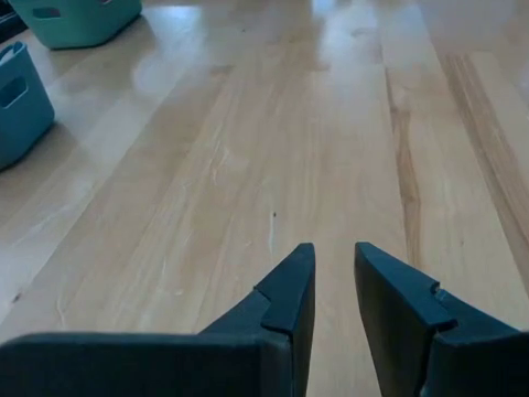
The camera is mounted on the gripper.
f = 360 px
**Question:** What side-to-side motion aligns the claw with the teal basket @ (x=0, y=114)? Answer in a sentence.
**Answer:** The TCP must translate sideways to align with the teal basket @ (x=0, y=114), by 0.211m left.

**Question:** Along the approach direction, how far is the teal basket @ (x=0, y=114) past the fingertips? Answer in a sentence.
**Answer:** The along-axis distance from the fingertips to the teal basket @ (x=0, y=114) works out to 0.144m.

**Question:** Vertically, in the tool's frame, how far is it from the tool tip's line to the teal basket @ (x=0, y=114)? Answer in a sentence.
**Answer:** Viewed through the wrist-mounted camera, the teal basket @ (x=0, y=114) is displaced vertically from the gripper's boresight by 0.030m up.

